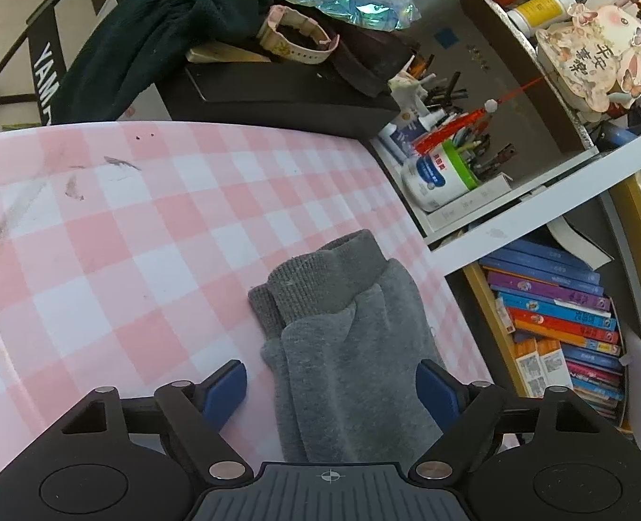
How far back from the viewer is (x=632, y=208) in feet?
1.17

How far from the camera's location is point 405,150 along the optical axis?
0.56 m

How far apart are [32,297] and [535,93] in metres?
0.73

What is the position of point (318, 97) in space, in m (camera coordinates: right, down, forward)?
(-0.003, -0.161, 0.321)

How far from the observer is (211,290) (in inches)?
6.70

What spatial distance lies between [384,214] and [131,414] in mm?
368

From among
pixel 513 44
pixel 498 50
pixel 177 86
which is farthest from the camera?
pixel 498 50

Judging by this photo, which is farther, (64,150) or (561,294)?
(561,294)

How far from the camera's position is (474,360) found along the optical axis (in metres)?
0.44

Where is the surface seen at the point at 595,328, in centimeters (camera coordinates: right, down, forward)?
(47.1, 10.9, 46.2)

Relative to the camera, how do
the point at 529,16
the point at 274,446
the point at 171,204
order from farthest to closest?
1. the point at 529,16
2. the point at 171,204
3. the point at 274,446

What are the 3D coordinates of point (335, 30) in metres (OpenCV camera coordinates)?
(0.015, -0.268, 0.349)

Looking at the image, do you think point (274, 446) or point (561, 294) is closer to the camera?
point (274, 446)

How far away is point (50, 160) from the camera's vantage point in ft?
0.41

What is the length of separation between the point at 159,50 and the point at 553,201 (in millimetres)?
468

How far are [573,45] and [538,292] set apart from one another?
39.3 centimetres

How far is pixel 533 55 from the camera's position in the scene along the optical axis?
392mm

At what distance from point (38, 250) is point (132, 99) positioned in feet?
0.62

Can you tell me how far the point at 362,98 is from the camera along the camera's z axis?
0.39 metres

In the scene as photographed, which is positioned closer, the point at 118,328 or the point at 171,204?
the point at 118,328

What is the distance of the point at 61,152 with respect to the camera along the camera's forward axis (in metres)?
0.13

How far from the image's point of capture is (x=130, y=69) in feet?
0.74

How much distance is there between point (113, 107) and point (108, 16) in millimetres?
91
